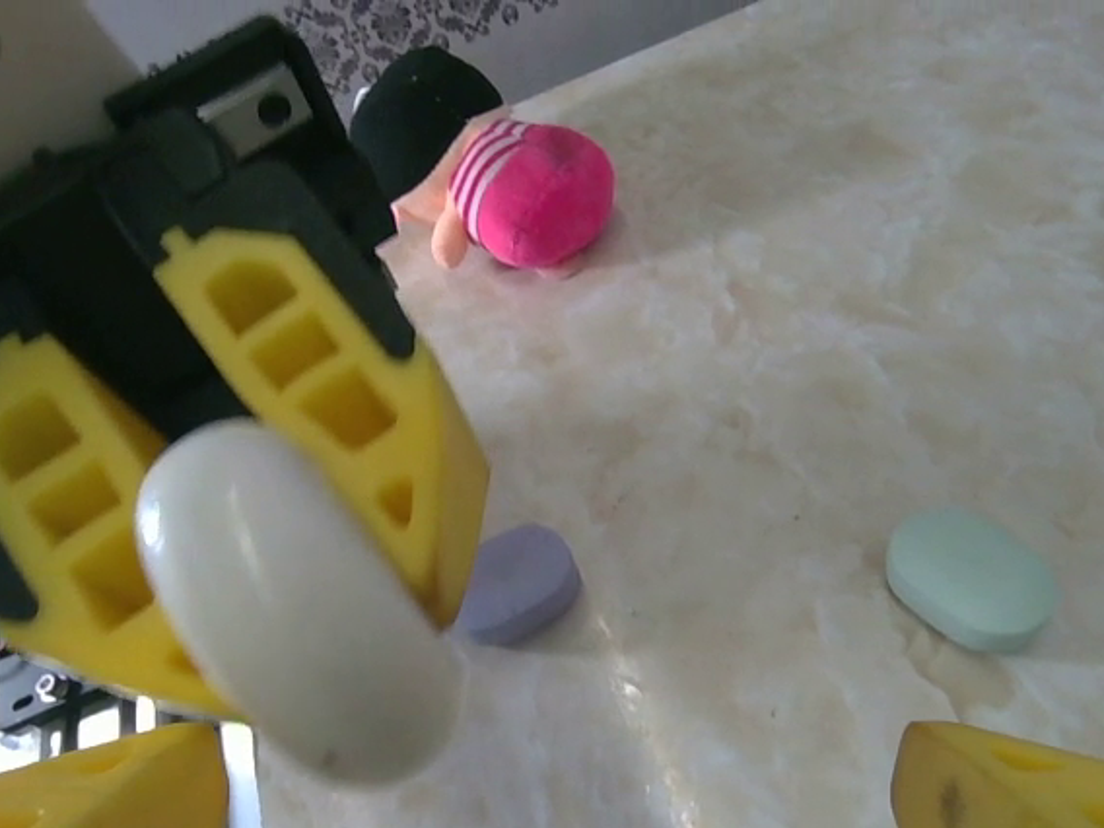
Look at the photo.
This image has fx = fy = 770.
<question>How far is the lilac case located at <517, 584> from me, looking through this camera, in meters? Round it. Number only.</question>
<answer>0.32</answer>
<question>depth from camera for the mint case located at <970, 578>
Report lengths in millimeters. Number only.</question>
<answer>278</answer>
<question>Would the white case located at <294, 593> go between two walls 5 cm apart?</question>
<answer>yes</answer>
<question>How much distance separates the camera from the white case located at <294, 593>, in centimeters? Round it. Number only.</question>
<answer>8</answer>
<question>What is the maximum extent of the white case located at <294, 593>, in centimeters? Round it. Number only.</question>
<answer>5</answer>
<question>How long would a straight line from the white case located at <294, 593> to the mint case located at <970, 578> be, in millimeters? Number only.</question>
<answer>267</answer>
